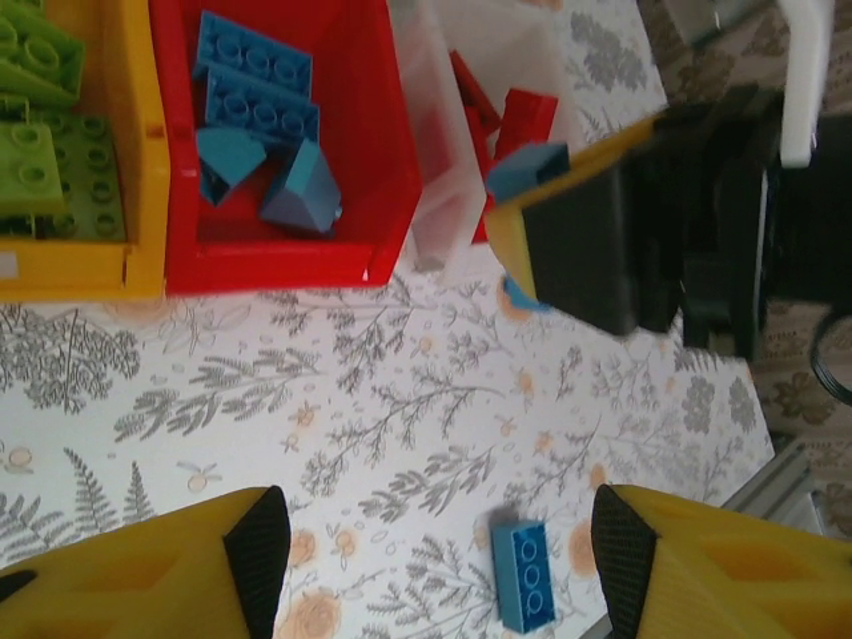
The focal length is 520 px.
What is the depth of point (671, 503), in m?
0.080
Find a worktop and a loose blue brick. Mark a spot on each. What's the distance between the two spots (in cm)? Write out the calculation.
Worktop: at (401, 401), depth ~ 33.2 cm
Loose blue brick: at (522, 577), depth ~ 33.4 cm
Difference across the image ~ 13.9 cm
Depth difference = 33.4 - 33.2 = 0.2 cm
Straight-line distance = sqrt(difference across the image**2 + depth difference**2) = sqrt(13.9**2 + 0.2**2) = 13.9 cm
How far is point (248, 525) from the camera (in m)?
0.076
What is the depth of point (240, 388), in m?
0.277
